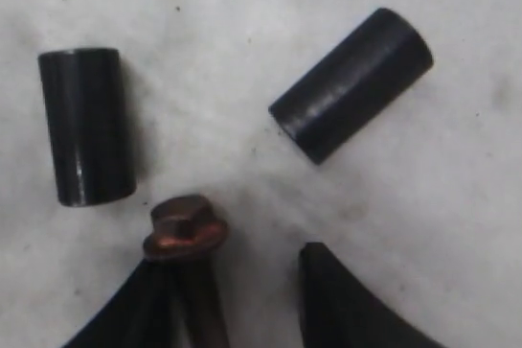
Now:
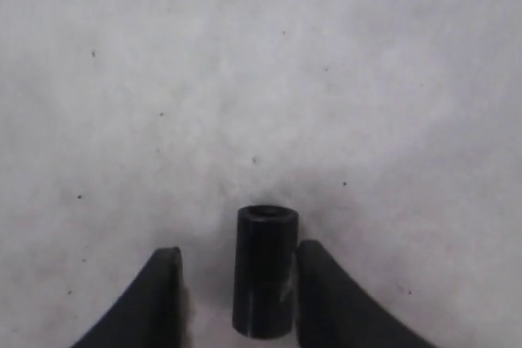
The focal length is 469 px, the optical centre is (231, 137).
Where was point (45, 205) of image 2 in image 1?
out of view
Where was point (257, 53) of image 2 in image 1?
out of view
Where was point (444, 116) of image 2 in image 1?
out of view
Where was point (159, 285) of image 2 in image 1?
on the gripper
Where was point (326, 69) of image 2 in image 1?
out of view
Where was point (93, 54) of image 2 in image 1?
out of view
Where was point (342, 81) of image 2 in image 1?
out of view
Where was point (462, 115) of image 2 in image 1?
out of view
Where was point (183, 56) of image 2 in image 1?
out of view
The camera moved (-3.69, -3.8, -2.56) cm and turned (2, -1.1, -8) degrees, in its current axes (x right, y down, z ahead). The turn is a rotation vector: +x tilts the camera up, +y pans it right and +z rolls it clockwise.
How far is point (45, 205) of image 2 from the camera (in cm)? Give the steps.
In image 1: out of view, so can't triangulate
Estimated depth ≈ 13.4 cm
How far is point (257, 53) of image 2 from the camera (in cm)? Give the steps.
In image 1: out of view, so can't triangulate
Estimated depth ≈ 12.9 cm
